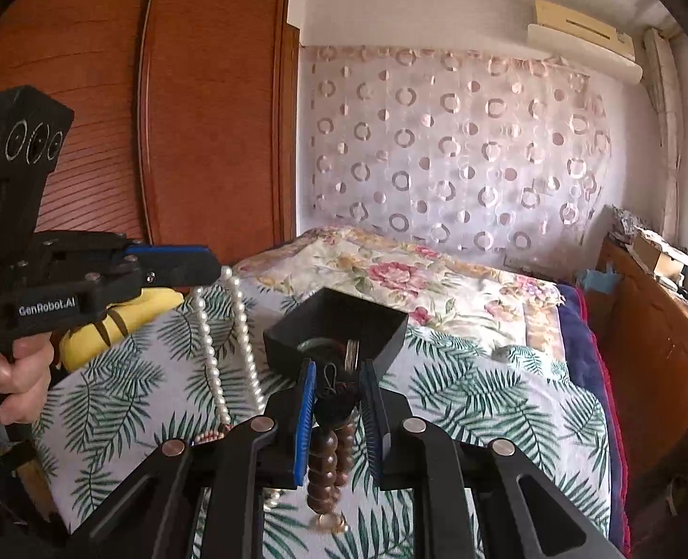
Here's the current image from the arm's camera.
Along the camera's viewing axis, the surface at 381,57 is 1685 mm out.
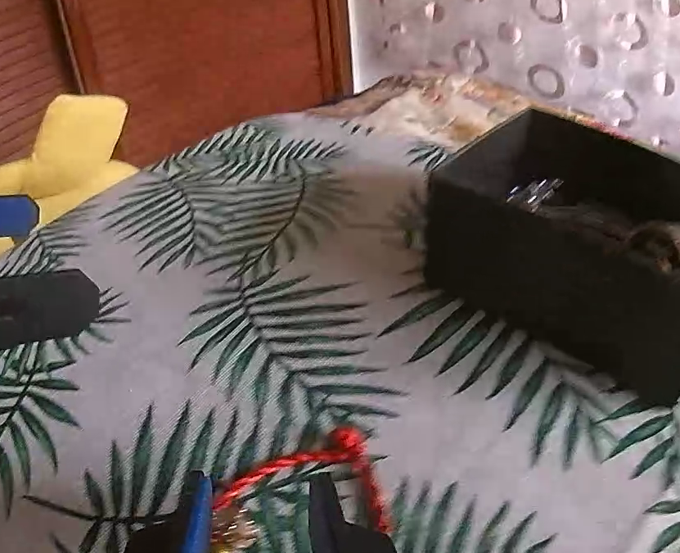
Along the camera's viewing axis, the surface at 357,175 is 326 mm out.
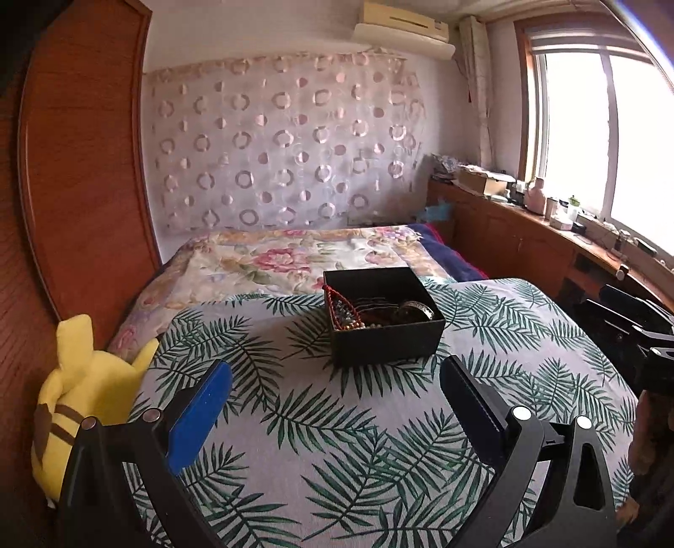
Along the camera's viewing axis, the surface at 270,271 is 1057 mm out.
